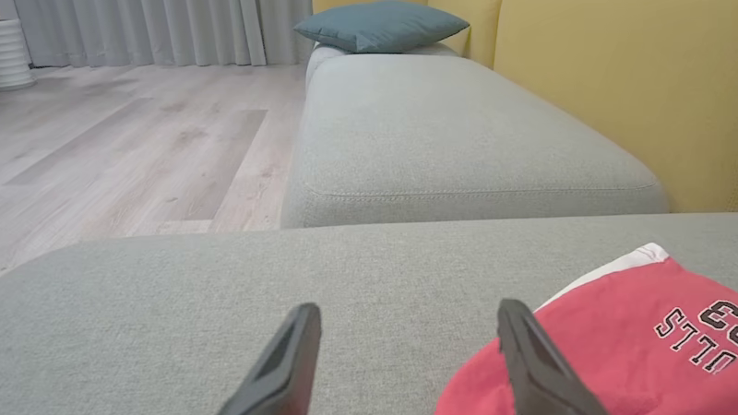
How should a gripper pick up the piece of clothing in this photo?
Pinch a fold and lift gently
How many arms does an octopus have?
Eight
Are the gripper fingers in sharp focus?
No, they look blurry
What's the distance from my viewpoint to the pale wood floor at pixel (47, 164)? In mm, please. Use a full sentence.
From the viewpoint of this photo, the pale wood floor at pixel (47, 164) is 1691 millimetres away.
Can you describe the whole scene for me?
A grey sofa with yellow backrests fills most of the view, with a blue-grey pillow at the far end and a red and white garment lying on the near seat. Behind it are a pale wood floor and grey curtains. Two dark gripper fingers reach in from the bottom edge.
